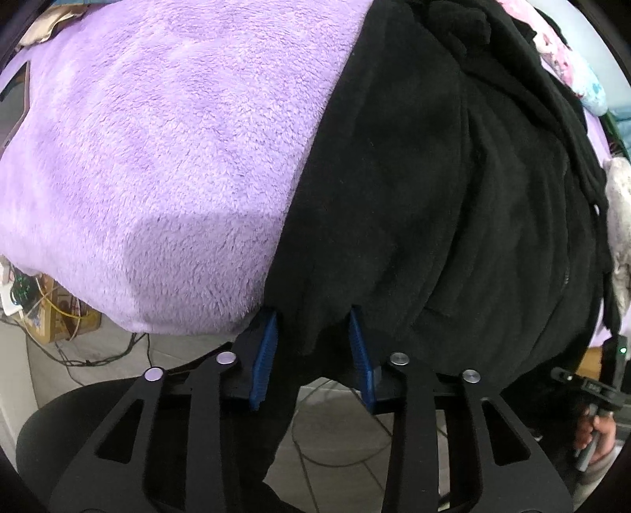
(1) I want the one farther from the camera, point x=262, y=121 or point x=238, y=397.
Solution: point x=262, y=121
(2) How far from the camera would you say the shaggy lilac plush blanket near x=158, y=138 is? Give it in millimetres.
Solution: 96
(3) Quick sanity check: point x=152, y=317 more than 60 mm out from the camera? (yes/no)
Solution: yes
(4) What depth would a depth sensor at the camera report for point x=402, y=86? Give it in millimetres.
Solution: 114
